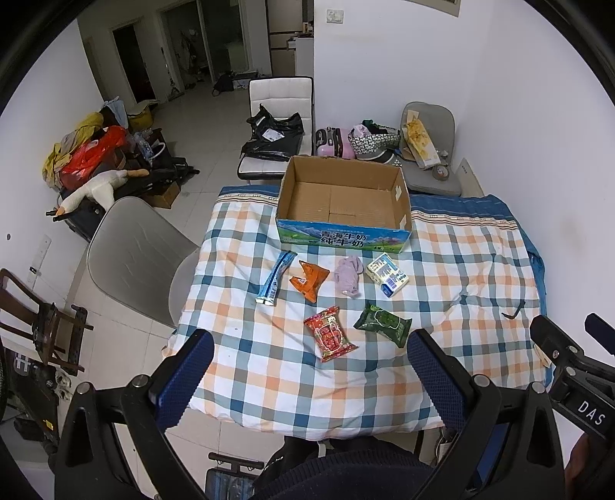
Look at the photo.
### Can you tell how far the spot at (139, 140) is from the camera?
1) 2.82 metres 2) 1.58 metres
2)

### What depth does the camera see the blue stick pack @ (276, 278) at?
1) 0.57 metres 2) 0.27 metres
1)

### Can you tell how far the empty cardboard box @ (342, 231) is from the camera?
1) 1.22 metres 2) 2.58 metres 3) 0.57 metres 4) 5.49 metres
3)

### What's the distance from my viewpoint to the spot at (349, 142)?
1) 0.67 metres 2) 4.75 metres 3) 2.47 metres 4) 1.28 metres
4)

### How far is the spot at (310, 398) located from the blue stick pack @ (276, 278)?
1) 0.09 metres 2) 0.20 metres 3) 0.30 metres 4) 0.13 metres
3)

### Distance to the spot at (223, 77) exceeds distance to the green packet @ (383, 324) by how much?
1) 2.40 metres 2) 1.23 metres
1)

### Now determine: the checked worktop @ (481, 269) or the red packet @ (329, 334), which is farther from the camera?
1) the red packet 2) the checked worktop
2)

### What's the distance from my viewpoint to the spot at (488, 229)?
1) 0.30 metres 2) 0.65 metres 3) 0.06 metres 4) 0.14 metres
2)

